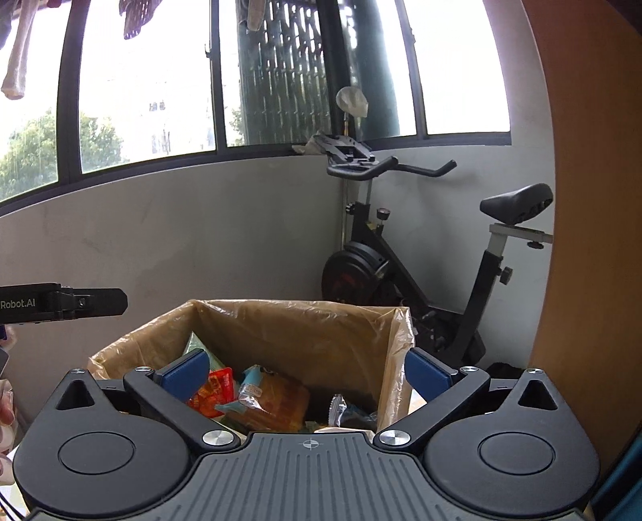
(1) Which is nearer to the camera, would you say: the point at (476, 392) or the point at (470, 112)?
Solution: point at (476, 392)
(2) Range to the point at (258, 166), in inches?
Solution: 50.8
(3) How far away does the point at (428, 55) sit from the point where this was shot, in inches?
Solution: 43.6
(4) what depth is the point at (384, 292) at
Report lengths in inches.
Solution: 48.1
(5) What is the Euclidean distance between the point at (384, 292) and the point at (258, 166), in inches?
Solution: 31.0
